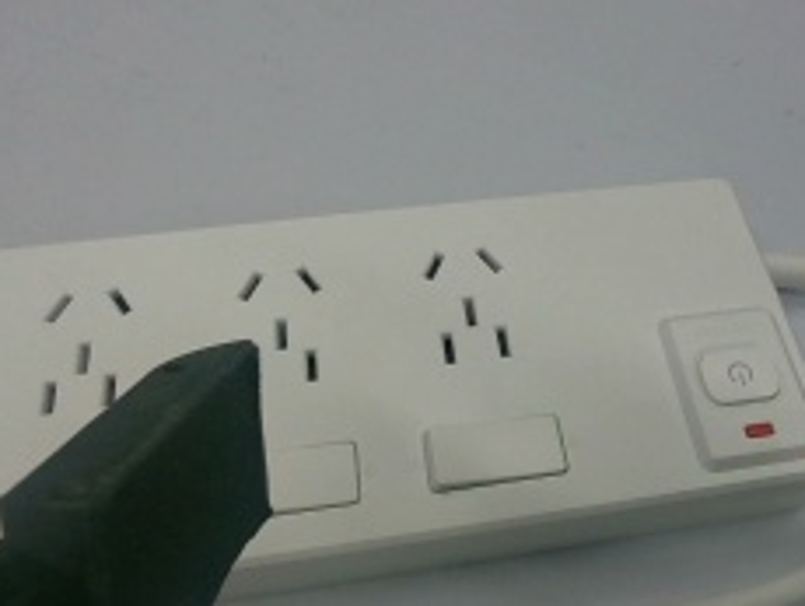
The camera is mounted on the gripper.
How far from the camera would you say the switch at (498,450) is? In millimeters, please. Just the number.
164
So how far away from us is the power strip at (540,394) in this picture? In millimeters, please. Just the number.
172
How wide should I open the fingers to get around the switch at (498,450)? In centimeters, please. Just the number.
1.3
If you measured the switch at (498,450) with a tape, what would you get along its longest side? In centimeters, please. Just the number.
2.9
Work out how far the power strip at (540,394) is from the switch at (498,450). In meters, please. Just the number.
0.017
